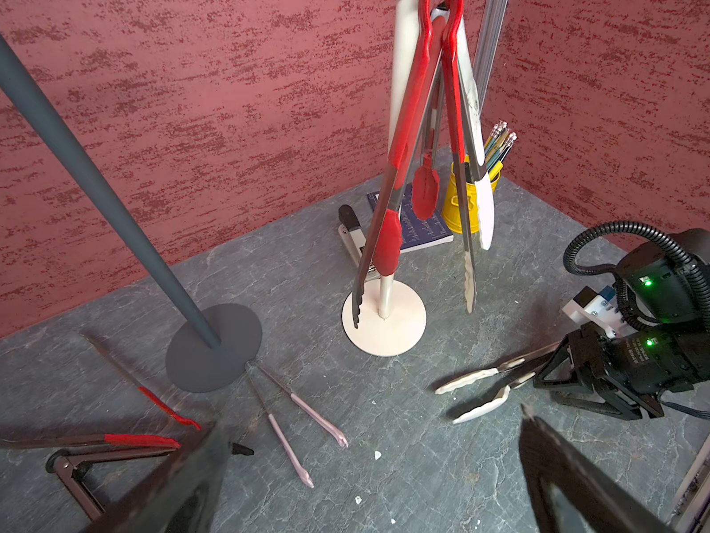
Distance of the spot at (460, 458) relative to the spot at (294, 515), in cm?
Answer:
Roughly 20.5 cm
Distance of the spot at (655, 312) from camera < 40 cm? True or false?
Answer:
True
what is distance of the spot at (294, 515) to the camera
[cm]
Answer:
Roughly 34.6 cm
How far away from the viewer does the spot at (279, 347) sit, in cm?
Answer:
Roughly 47.6 cm
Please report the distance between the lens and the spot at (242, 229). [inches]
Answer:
Roughly 25.6 in
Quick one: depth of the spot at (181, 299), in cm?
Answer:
Roughly 39.1 cm
